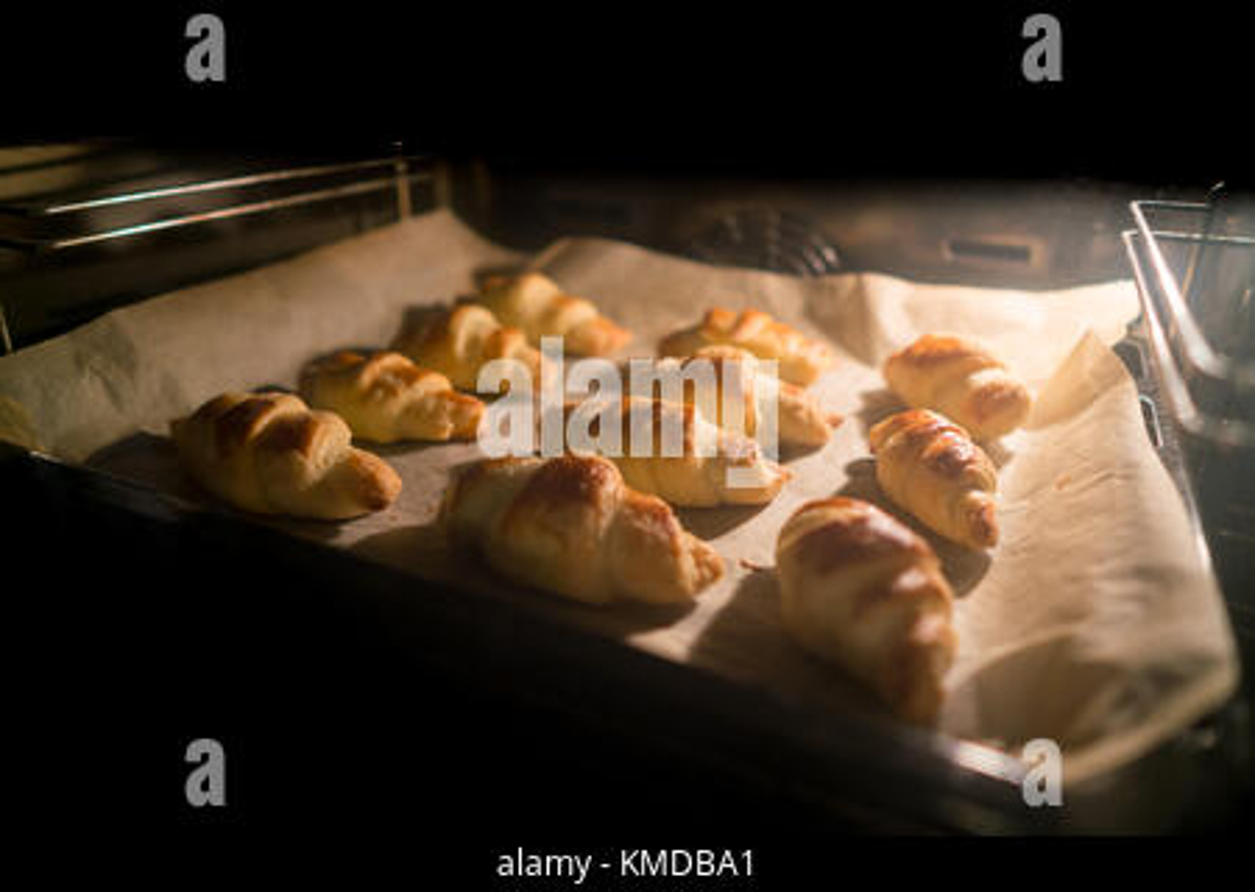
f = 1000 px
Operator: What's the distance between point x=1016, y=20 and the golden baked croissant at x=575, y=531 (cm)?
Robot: ~33.0 centimetres.
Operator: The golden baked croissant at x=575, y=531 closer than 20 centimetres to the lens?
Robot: Nope.
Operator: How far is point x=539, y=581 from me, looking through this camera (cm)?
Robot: ~33.7 centimetres.
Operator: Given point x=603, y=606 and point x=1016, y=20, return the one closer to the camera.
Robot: Point x=603, y=606.
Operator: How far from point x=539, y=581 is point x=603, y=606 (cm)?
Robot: ~2.3 centimetres.
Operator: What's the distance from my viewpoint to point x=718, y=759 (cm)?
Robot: ~25.6 centimetres.
